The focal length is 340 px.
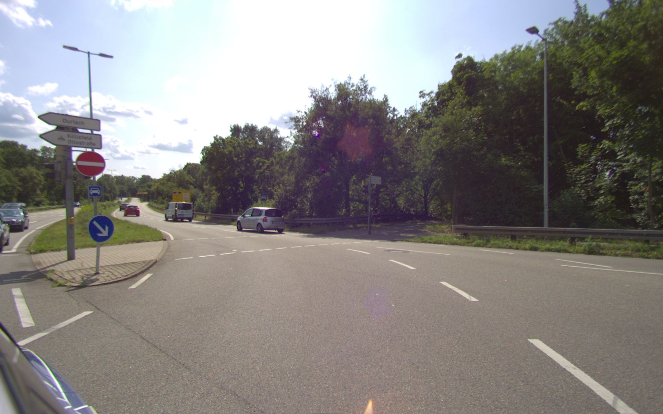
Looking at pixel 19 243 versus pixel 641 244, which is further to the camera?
pixel 19 243

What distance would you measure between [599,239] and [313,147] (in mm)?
16122

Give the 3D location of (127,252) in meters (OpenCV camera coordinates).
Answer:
(-6.70, 1.52, 11.64)

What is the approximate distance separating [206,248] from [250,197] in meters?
27.2

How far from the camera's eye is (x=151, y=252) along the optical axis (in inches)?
454

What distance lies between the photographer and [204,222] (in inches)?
1442

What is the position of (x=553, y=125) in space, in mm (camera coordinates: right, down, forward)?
(14770, -5072, 22435)

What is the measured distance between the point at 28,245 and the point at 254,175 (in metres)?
24.0

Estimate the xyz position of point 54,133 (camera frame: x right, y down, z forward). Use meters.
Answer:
(-7.76, -2.01, 9.84)

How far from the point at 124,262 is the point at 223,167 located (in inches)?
1100

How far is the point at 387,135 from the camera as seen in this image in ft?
93.6

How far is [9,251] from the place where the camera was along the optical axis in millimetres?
12921

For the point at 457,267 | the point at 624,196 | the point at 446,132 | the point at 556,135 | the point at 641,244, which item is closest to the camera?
the point at 457,267

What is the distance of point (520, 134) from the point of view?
25928mm

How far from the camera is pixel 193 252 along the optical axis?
452 inches

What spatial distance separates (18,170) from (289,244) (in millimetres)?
92409

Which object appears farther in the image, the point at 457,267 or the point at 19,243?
the point at 19,243

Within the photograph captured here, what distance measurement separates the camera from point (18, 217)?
23253 mm

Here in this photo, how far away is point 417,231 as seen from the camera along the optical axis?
21149mm

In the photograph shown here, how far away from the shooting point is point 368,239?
17.8 metres

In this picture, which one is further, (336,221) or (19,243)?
(336,221)

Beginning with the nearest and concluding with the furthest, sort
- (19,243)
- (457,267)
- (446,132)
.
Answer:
1. (457,267)
2. (19,243)
3. (446,132)

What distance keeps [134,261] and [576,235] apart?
47.5ft
